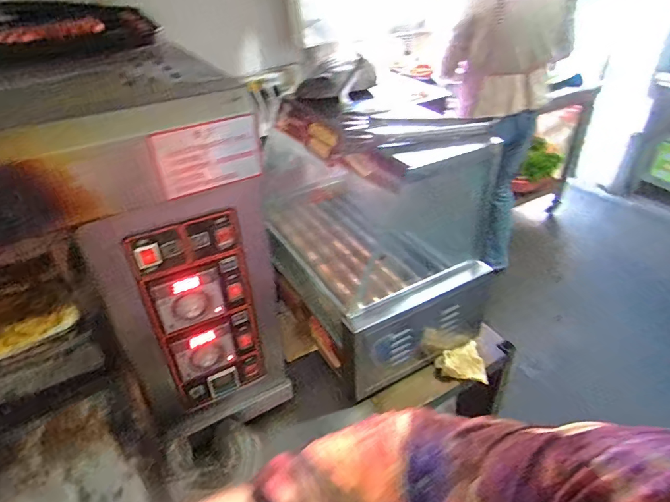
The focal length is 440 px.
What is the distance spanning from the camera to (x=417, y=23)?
6.920 ft

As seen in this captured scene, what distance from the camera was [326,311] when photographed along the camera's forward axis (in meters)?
0.912

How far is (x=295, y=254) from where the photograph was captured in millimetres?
974

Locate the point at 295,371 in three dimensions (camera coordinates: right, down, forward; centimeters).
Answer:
(-8.1, 25.0, 90.7)

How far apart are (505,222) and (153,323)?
231.1cm

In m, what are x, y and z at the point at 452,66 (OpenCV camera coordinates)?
(0.483, -0.759, 1.793)

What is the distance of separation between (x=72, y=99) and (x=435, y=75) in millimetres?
1810

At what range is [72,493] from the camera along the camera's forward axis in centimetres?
52.9

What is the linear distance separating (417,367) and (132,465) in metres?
0.596

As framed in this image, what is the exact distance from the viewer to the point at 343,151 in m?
0.817

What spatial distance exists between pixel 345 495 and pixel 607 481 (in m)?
0.179

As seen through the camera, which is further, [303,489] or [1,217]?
[1,217]

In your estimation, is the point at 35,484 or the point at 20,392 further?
the point at 20,392

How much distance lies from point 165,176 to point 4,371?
42.8 cm

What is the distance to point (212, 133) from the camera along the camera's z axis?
0.525 m

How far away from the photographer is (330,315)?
2.911ft

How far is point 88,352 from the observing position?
2.369ft

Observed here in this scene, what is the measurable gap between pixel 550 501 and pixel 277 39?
1414mm

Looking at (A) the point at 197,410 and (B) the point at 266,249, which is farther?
(B) the point at 266,249

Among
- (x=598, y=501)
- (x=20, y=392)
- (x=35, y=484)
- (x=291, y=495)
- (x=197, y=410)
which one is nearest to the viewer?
(x=598, y=501)

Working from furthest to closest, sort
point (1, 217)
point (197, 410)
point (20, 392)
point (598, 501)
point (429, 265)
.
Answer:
point (429, 265) > point (197, 410) > point (20, 392) > point (1, 217) > point (598, 501)

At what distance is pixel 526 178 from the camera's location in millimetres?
2592

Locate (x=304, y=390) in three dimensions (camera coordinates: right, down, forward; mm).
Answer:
(-62, 287, 899)
